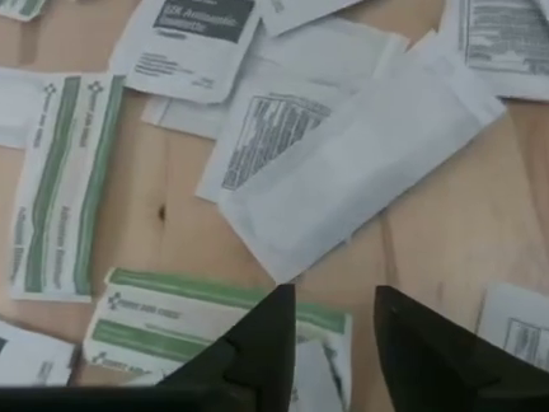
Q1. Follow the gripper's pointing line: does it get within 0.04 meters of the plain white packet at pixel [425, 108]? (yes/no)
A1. no

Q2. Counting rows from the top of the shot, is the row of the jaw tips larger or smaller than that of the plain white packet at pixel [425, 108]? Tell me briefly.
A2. The row number is larger for the jaw tips.

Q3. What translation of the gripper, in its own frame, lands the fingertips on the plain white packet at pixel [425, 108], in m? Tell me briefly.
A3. Go 0.027 meters right, 0.045 meters up and 0.041 meters forward.

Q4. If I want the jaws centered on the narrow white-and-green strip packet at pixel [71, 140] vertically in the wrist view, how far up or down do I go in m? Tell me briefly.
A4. Jog 0.032 meters up.

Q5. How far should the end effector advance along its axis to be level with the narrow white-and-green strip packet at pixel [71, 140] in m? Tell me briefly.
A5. 0.056 meters in the pointing direction.

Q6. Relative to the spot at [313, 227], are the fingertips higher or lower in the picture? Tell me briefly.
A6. In the picture, the fingertips appear lower than the spot at [313, 227].

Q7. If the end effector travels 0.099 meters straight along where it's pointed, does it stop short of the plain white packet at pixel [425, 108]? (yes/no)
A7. no

